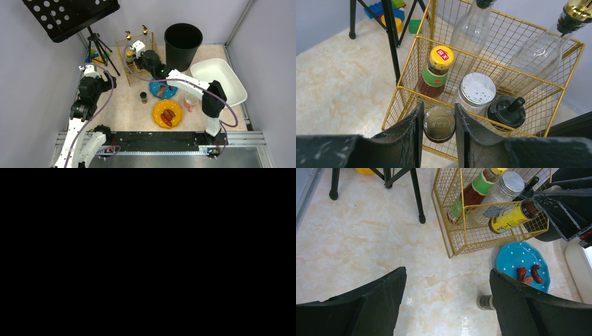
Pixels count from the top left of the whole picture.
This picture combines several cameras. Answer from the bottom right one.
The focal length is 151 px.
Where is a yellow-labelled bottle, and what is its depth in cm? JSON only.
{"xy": [509, 217], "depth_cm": 28.6}
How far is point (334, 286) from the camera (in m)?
0.33
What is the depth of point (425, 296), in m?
0.38
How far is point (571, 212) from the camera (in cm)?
19.3
